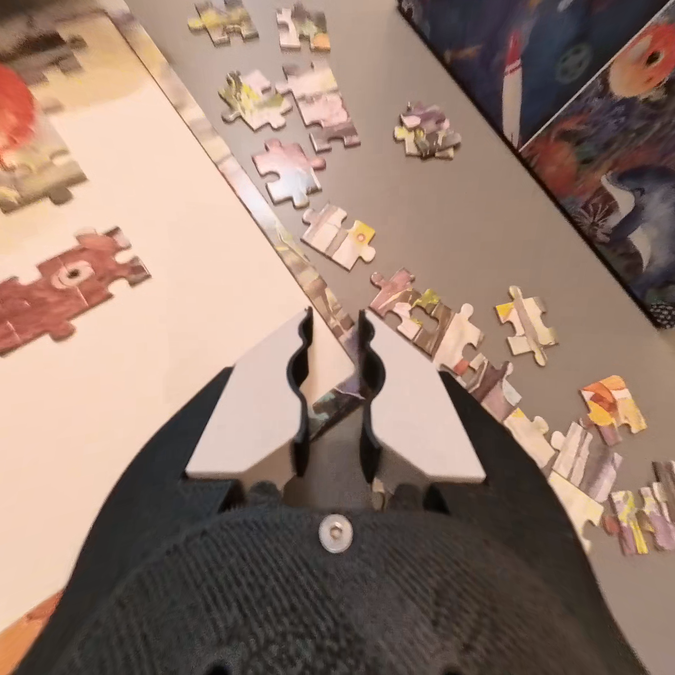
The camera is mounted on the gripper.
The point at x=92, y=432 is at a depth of 13.0 centimetres.
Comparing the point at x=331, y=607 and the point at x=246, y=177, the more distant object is the point at x=246, y=177.
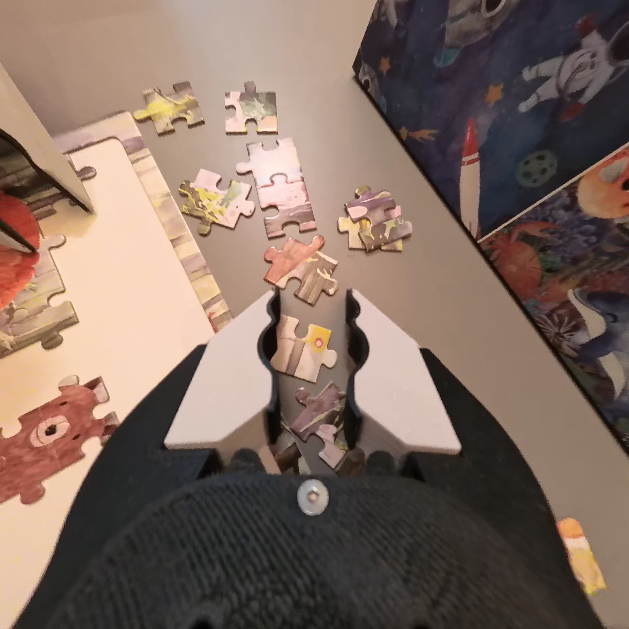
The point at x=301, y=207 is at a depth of 16.8 centimetres.
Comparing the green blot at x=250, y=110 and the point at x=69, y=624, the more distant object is the green blot at x=250, y=110.
